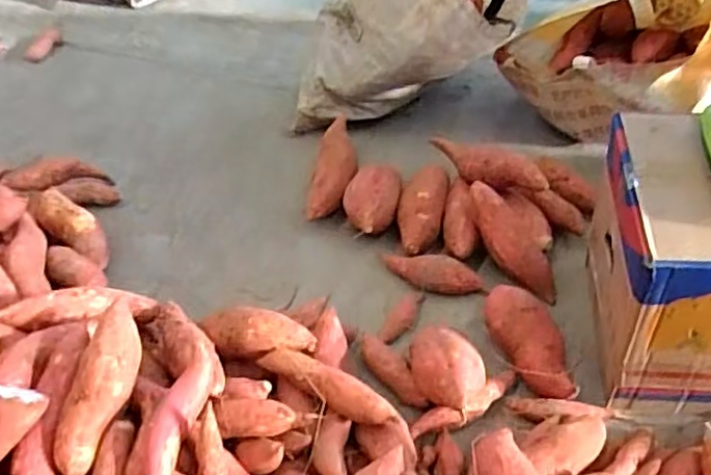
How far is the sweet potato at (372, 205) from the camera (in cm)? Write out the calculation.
Opposite edges: (373, 164), (373, 236)
Real size ≈ 12.5 cm
Apparent size = 236 - 164 = 72 px
Focal length ≈ 640 px
Distance from the camera = focal length · real size / apparent size = 640 · 12.5 / 72 = 111.1 cm
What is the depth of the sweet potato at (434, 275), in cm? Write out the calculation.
Opposite edges: (391, 274), (478, 274)
Real size ≈ 13.7 cm
Apparent size = 478 - 391 = 87 px
Distance from the camera = focal length · real size / apparent size = 640 · 13.7 / 87 = 100.8 cm
